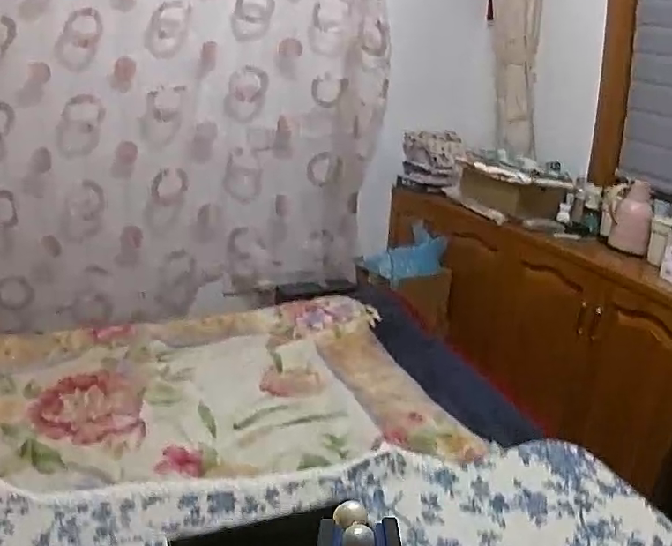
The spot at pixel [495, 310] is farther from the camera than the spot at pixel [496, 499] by 1.425 m.
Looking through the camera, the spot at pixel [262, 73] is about 1.990 m away.
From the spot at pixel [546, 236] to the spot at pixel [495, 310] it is 0.329 m.
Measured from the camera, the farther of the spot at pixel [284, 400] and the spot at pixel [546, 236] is the spot at pixel [546, 236].
